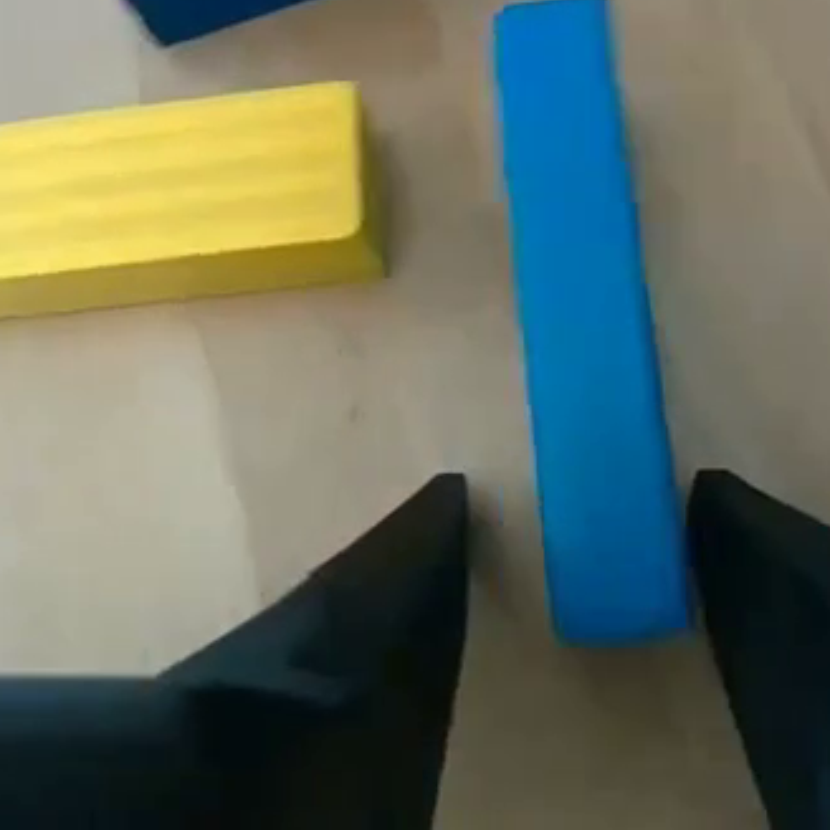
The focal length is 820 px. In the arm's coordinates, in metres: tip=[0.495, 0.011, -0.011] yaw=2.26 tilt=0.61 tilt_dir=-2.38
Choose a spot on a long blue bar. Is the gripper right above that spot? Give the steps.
Long blue bar: pixel (585, 325)
Going straight down, the gripper lands at: (585, 525)
Gap right in the picture ≈ 0.000 m
Gap up in the picture ≈ 0.019 m
Picture right, in the arm's axes = (cos(yaw), sin(yaw)) = (cos(2.26), sin(2.26)) = (-0.636, 0.772)
Picture up, in the arm's axes = (-sin(yaw), cos(yaw)) = (-0.772, -0.636)
Move = gap right * picture right + gap up * picture up = 0.000 * (-0.636, 0.772) + 0.019 * (-0.772, -0.636) = (-0.015, -0.012) m
Goal = tip + move = (0.495, 0.011) + (-0.015, -0.012) = (0.480, -0.001) m
Length of the move = sqrt((-0.015)^2 + (-0.012)^2) = 0.019 m
Lined up (within 0.02 m)? 0.019 < 0.02, so yes
